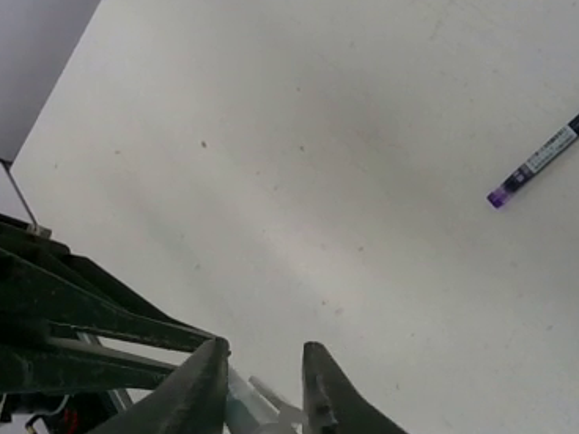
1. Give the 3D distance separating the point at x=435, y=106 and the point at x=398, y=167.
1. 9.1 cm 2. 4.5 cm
2.
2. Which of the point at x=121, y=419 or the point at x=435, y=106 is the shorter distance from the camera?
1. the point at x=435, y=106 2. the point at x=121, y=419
2.
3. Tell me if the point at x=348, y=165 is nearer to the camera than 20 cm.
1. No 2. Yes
1.
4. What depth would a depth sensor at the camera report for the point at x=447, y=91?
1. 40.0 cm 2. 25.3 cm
1.
